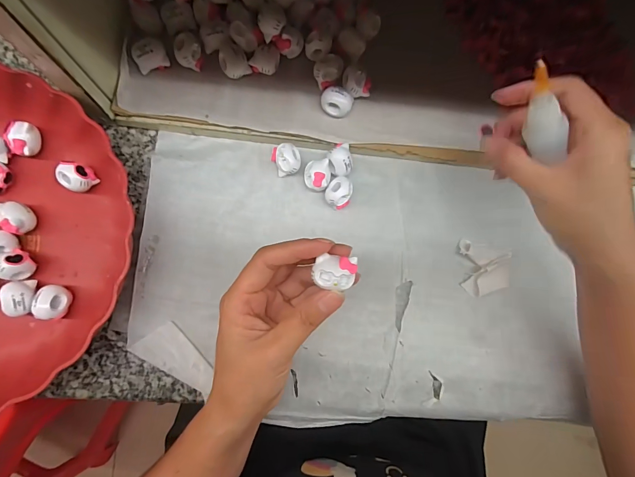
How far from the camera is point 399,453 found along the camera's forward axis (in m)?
0.296

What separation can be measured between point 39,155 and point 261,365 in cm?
25.4

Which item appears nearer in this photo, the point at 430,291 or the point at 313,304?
the point at 313,304

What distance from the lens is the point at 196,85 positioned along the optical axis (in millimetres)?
281

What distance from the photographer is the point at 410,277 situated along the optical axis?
0.291 meters

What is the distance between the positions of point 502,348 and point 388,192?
0.166m

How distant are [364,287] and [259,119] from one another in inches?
6.49

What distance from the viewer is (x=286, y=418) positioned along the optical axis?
0.900 feet

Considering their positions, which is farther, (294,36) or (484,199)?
(484,199)

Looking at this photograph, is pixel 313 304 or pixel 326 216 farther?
pixel 326 216

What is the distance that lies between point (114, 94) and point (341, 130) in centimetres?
18.2

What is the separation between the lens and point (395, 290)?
290 millimetres

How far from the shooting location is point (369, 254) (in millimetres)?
293

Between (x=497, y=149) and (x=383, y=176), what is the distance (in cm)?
9.4

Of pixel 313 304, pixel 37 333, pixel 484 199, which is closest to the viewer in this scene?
pixel 313 304

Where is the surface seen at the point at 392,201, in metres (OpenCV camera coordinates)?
(0.065, -0.032, 0.299)

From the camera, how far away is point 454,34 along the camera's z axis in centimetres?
31.8

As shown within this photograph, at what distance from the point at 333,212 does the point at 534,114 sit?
0.153 metres

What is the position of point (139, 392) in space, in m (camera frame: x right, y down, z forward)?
(-0.139, 0.120, 0.261)

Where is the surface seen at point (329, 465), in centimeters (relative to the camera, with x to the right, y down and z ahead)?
(0.9, 17.8, 26.4)

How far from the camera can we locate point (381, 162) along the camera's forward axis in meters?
0.304

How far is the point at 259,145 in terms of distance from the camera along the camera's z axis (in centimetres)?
29.6

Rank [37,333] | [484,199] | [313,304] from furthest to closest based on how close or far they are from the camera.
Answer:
[484,199]
[37,333]
[313,304]
